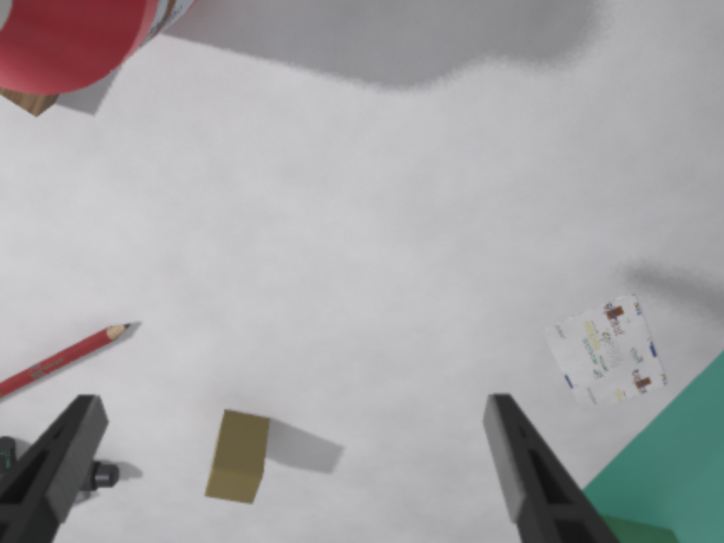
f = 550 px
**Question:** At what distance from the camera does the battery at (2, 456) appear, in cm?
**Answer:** 35.5 centimeters.

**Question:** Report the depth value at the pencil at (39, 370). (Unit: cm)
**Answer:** 31.8 centimeters.

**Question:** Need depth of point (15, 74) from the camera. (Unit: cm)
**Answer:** 13.4 centimeters.

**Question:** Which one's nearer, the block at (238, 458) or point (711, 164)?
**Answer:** Point (711, 164).

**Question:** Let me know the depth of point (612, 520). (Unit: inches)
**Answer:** 61.2 inches.

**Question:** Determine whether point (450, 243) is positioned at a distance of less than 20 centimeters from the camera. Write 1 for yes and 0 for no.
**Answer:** 0

